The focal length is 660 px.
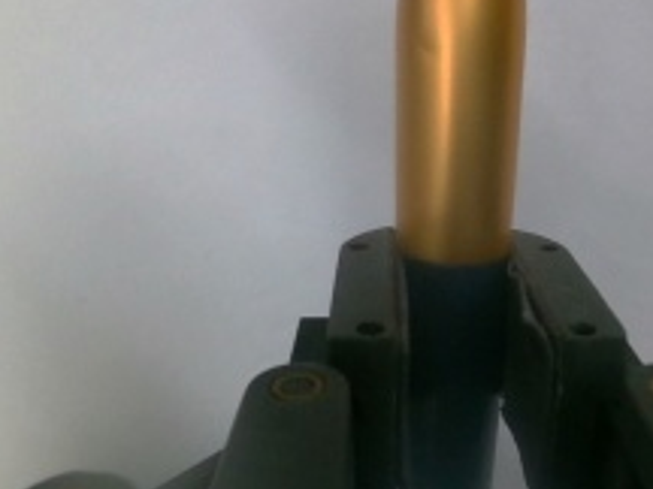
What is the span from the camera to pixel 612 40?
15.2 cm

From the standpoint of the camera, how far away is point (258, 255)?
159 mm

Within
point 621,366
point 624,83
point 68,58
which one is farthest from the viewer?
point 68,58

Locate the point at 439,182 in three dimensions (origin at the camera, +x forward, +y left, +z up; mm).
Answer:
(69, -12, 7)

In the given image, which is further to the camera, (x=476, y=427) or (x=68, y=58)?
(x=68, y=58)

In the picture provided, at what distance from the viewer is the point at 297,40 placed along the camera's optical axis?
163 mm

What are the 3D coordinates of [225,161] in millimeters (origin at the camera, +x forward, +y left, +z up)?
(163, 24, 20)

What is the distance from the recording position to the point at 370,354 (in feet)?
0.223

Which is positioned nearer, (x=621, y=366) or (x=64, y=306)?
(x=621, y=366)

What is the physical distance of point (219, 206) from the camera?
0.162 meters

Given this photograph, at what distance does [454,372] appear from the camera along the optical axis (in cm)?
7.9

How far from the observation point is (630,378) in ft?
0.221

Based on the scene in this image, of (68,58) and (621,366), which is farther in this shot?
(68,58)

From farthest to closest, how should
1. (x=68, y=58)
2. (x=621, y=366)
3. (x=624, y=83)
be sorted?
(x=68, y=58) → (x=624, y=83) → (x=621, y=366)

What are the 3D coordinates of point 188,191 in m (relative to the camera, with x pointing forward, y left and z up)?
(0.163, 0.033, 0.013)

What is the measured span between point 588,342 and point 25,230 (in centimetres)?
14.3

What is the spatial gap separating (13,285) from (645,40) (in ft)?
0.538

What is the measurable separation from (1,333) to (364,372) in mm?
128

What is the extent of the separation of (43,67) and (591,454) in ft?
0.517

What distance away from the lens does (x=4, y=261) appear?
0.552 ft

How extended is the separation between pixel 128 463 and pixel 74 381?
2.3cm

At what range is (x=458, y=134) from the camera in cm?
6.7
